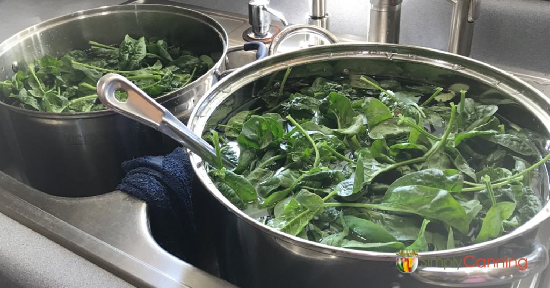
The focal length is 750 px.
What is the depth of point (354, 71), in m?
0.868
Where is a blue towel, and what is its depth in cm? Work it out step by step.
Position in the image: (165, 198)
Edge pixels: (150, 156), (188, 260)
Apparent size = √((188 - 150)² + (260 - 156)²) = 111 px
True size ≈ 11.8 cm
Depth = focal length · true size / apparent size = 750 · 11.8 / 111 = 79.7 cm
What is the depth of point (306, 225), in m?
0.677
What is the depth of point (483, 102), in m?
0.803
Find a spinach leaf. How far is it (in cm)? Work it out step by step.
Position in the image: (428, 204)
Edge pixels: (386, 192), (470, 220)
Apparent size = √((470 - 386)² + (220 - 192)²) = 89 px
True size ≈ 7.7 cm
Depth = focal length · true size / apparent size = 750 · 7.7 / 89 = 64.9 cm
